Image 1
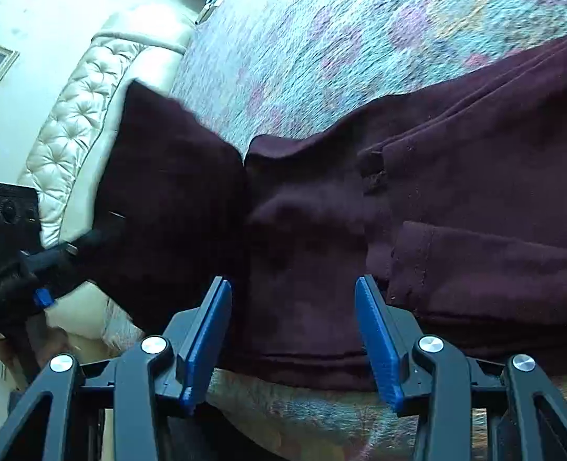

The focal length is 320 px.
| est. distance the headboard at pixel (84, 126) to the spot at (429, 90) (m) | 1.520 |
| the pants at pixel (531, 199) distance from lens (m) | 0.133 |
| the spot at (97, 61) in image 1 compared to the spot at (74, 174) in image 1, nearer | spot at (74, 174) in image 1 |
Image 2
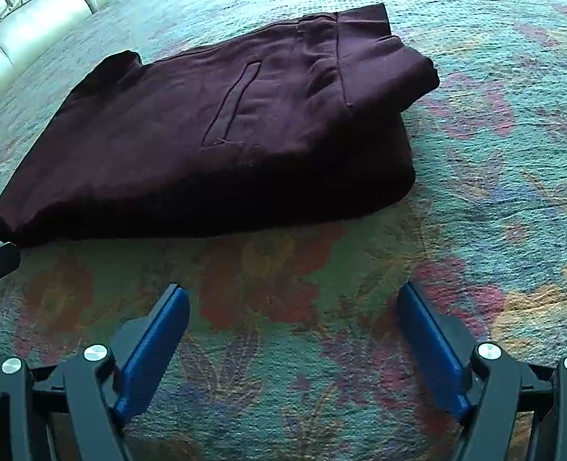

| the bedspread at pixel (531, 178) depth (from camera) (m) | 0.132 |
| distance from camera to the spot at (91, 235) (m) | 0.170 |
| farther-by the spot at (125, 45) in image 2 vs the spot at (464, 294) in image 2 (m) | 0.370 |
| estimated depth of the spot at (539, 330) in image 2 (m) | 0.091 |
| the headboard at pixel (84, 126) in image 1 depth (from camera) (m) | 1.239 |
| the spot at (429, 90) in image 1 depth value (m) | 0.197 |
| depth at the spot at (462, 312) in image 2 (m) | 0.107 |
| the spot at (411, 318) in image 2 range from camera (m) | 0.099 |
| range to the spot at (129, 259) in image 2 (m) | 0.162 |
